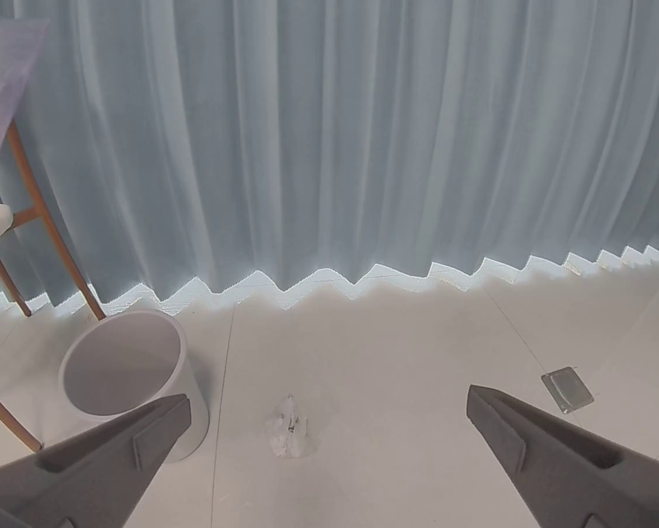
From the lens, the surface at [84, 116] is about 0.560m away.
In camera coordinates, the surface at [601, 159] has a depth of 0.704m.
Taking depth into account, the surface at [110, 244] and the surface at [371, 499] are 0.894m apart.
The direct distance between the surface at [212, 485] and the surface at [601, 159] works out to 1.312m.
